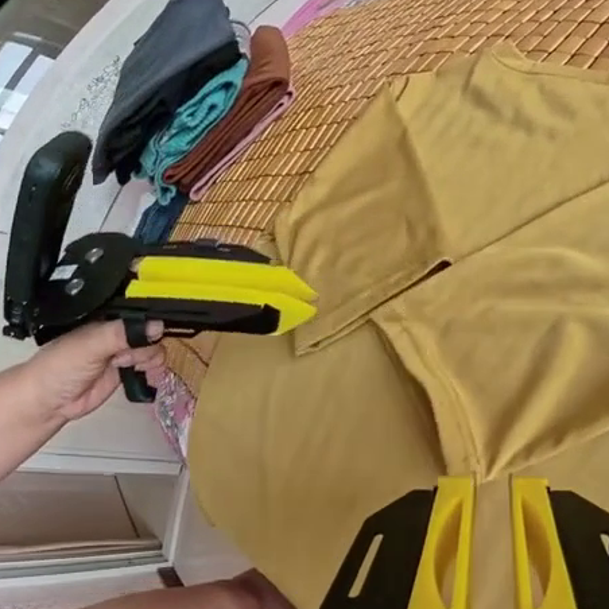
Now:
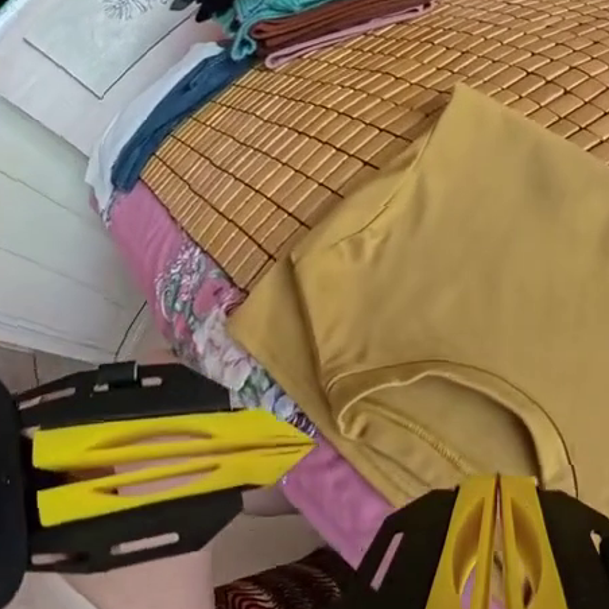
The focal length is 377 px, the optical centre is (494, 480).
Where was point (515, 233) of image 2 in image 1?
[350, 279]
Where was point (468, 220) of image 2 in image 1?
[317, 285]
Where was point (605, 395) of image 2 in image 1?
[442, 401]
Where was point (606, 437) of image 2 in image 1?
[450, 444]
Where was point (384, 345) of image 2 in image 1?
[276, 417]
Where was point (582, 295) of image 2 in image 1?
[408, 310]
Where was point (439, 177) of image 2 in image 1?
[296, 256]
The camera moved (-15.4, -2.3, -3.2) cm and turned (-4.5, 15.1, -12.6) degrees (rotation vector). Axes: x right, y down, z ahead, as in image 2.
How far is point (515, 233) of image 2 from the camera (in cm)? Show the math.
In image 1: (350, 279)
Lens distortion: too large to triangulate
Depth by eye ≈ 25.0 cm
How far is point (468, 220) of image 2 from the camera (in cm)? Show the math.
In image 1: (317, 285)
Lens distortion: too large to triangulate
Depth by eye ≈ 25.2 cm
